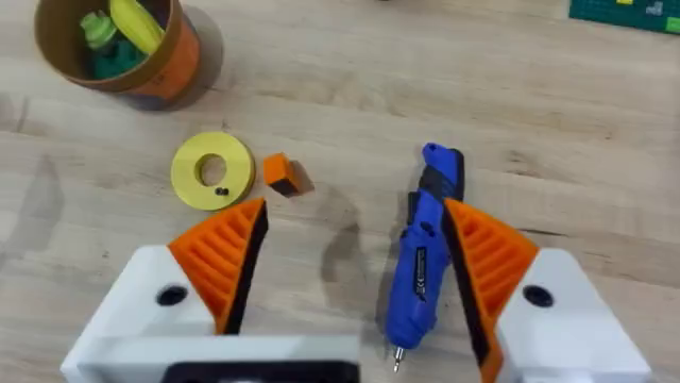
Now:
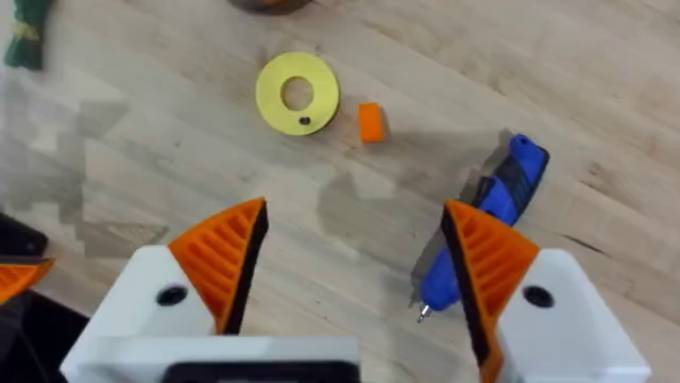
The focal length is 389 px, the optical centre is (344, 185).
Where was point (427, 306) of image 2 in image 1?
[399, 348]
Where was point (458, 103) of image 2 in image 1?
[365, 136]
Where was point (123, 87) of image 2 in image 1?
[47, 214]
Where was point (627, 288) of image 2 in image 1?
[602, 265]
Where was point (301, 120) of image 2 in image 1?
[218, 191]
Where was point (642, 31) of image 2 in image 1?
[501, 31]
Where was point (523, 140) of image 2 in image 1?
[432, 147]
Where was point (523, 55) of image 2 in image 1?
[408, 79]
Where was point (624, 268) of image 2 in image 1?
[589, 244]
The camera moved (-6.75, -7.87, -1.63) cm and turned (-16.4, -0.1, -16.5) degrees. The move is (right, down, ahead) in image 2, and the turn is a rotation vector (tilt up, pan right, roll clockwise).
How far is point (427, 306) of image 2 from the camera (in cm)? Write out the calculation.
Same point in image 1: (399, 348)
Lens distortion: small
Corrected for the turn = (399, 348) rotated by (16.4, 0.1, 16.5) degrees = (366, 238)
Shift in y = 238 - 306 = -68 px
Pixels from centre = 238 - 185 = 53 px
Depth = (focal length * move down - pixels from centre * move ahead) / shift = (389 * (-7.87) - 53 * (-1.63)) / (-68) = (-3061.43 - (-86.39)) / (-68) = -2975.04 / (-68) = 43.8 cm
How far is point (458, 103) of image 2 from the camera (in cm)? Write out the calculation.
Same point in image 1: (365, 136)
Lens distortion: small
Corrected for the turn = (365, 136) rotated by (16.4, 0.1, 16.5) degrees = (398, 26)
Shift in y = 26 - 103 = -77 px
Pixels from centre = 26 - 185 = -159 px
Depth = (focal length * move down - pixels from centre * move ahead) / shift = (389 * (-7.87) - (-159) * (-1.63)) / (-77) = (-3061.43 - 259.17) / (-77) = -3320.6 / (-77) = 43.1 cm
